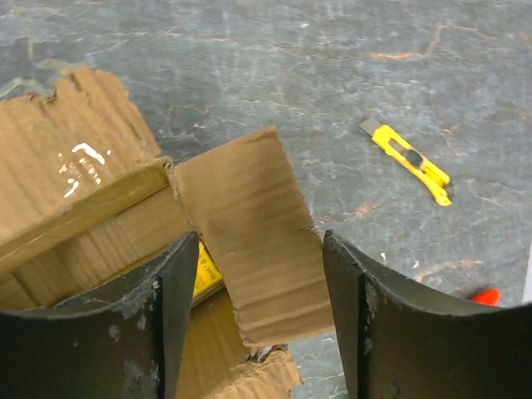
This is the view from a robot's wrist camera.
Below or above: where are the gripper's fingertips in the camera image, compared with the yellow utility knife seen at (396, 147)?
below
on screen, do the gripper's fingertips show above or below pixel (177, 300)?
above
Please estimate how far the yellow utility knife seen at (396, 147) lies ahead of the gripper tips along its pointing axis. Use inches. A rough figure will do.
around 7 inches
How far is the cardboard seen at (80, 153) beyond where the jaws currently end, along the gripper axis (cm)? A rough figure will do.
around 3 centimeters
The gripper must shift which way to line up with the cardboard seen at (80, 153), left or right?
left
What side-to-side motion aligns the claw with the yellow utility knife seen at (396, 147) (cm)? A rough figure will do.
right by 15 centimeters
